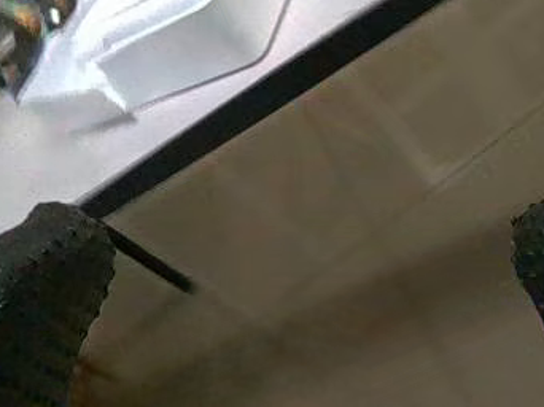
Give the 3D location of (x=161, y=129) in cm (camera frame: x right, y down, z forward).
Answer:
(-5.0, -3.3, 28.8)

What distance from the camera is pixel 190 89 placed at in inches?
11.44

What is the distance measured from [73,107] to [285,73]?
0.133 m

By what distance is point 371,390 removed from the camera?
0.927 m

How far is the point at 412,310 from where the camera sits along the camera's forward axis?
0.956 m

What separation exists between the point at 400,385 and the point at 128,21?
73.6 cm

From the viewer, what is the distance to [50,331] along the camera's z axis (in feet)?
0.260

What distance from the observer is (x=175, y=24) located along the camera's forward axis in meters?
0.262

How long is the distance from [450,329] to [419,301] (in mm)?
76

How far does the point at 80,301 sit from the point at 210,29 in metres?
0.190

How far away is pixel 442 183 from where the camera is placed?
42.29 inches

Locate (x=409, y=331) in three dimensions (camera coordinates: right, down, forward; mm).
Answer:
(196, 183, 938)

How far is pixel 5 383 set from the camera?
0.224 ft

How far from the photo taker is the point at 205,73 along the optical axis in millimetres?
279

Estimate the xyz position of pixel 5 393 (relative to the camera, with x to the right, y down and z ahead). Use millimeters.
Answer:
(-28, 20, 68)

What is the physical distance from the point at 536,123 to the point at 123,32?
0.877m

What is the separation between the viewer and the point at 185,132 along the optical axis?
277mm
